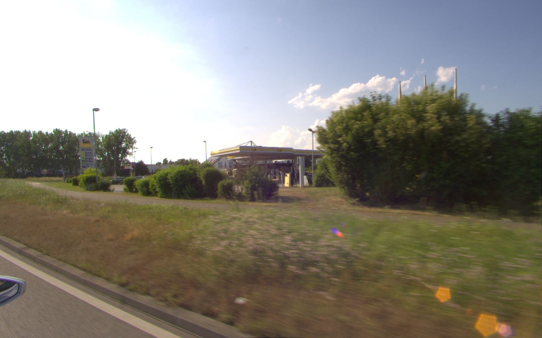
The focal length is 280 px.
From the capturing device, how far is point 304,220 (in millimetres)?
5531

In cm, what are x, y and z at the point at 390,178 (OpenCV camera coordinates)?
(430, 17, 1001)

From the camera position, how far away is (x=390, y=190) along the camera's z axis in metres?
10.2

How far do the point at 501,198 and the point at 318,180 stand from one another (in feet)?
46.6

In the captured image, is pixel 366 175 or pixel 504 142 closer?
pixel 504 142

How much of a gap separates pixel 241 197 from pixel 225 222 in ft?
28.7

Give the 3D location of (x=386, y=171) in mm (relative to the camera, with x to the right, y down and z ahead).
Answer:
(4111, -72, 9901)

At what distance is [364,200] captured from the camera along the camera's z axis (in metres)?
11.1

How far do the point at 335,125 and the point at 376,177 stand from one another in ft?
8.01

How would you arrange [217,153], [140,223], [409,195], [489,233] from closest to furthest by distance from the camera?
[489,233] < [140,223] < [409,195] < [217,153]

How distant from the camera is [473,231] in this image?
5.31 meters

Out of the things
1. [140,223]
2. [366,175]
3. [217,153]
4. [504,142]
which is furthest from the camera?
[217,153]

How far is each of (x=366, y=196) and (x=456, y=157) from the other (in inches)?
129

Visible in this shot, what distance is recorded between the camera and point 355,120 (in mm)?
10458

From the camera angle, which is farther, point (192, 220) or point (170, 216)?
point (170, 216)

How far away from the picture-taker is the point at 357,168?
34.7 ft

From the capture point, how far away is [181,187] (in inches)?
643

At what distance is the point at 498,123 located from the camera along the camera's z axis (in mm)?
8438

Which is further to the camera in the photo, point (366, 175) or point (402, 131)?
point (366, 175)

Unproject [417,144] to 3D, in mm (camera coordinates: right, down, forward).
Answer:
(4585, -911, 8694)

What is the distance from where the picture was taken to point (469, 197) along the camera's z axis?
9.82 meters

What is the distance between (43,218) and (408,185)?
12.1 m

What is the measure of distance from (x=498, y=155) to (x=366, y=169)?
12.7 feet
